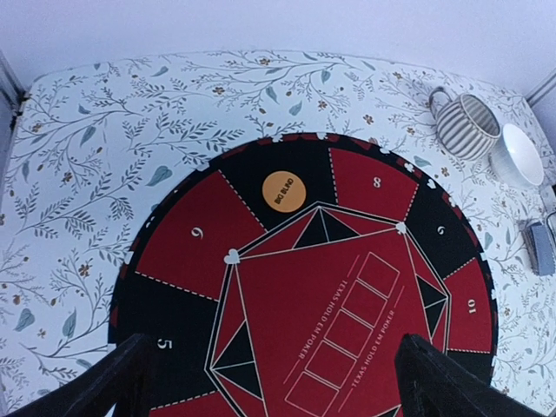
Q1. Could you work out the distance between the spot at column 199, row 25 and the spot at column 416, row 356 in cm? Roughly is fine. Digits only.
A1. 43

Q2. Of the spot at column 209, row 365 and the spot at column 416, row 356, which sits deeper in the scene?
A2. spot at column 209, row 365

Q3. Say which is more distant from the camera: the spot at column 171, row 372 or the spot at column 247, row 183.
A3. spot at column 247, row 183

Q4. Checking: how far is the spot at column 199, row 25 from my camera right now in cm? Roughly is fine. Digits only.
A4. 35

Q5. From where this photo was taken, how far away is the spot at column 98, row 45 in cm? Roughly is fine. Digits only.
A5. 33

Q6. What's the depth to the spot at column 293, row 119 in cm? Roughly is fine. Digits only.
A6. 37

